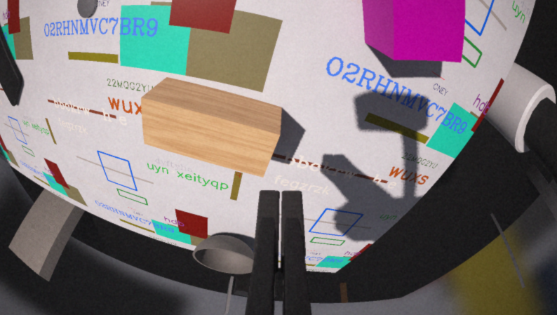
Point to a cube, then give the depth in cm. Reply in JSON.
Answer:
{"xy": [415, 22], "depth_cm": 6.9}

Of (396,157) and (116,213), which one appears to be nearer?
(396,157)

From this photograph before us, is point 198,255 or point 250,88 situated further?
point 198,255

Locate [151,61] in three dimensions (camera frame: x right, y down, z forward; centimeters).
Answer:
(-9.2, -6.9, 12.6)

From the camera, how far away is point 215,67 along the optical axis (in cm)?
13.1

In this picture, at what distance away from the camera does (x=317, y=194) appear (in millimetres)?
208

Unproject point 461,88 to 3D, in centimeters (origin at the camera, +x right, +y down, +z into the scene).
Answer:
(14.8, -5.6, 12.5)

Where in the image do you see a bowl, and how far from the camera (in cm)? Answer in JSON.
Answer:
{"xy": [224, 257], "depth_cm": 29.2}

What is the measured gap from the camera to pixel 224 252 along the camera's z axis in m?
0.293

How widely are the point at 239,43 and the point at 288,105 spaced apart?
5.4cm

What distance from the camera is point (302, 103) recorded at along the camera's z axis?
0.481 ft

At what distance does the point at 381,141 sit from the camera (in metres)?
0.164

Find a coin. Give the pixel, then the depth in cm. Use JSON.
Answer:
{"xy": [88, 5], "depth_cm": 8.8}

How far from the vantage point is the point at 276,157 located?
0.179 metres

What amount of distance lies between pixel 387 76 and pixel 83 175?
0.368 m

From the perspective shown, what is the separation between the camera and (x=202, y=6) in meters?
0.104

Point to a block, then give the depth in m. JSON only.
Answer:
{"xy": [211, 125], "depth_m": 0.120}

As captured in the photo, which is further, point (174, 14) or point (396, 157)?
point (396, 157)

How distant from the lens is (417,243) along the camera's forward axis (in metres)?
2.032

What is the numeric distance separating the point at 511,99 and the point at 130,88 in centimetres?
36.0

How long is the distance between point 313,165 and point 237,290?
6.980 feet
